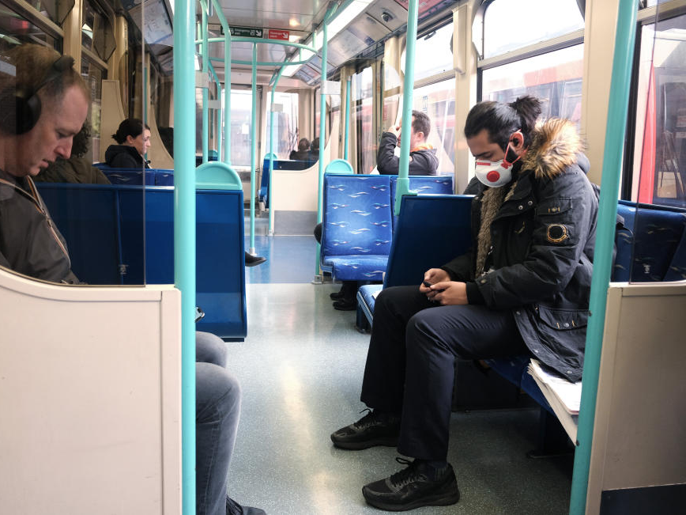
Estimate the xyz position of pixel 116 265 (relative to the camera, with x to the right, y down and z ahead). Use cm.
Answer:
(-44, 2, 124)

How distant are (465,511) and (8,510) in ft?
4.29

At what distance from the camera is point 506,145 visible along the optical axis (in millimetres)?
2227

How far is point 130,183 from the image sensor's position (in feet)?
4.03

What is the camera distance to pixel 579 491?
1.59 meters

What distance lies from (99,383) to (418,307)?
138 cm

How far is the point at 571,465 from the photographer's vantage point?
2253mm

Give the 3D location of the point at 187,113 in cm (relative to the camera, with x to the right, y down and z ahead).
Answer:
(-32, -29, 128)

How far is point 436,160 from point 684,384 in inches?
140

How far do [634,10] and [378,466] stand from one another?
165cm

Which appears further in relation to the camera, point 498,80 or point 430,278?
point 498,80

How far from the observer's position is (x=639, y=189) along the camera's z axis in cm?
152

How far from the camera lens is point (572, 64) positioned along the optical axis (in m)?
3.87

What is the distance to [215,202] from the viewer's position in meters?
2.37

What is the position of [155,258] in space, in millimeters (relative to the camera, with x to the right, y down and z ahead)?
(-411, 2, 1380)

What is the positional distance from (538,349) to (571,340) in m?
0.12

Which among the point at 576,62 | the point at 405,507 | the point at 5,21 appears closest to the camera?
the point at 5,21

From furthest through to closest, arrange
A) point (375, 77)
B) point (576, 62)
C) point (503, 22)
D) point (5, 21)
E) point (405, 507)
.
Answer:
point (375, 77)
point (503, 22)
point (576, 62)
point (405, 507)
point (5, 21)

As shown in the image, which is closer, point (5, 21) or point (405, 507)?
point (5, 21)

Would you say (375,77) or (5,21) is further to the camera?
(375,77)

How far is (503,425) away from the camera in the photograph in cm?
261

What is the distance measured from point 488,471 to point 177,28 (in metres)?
1.77

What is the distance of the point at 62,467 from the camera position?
1.26 m
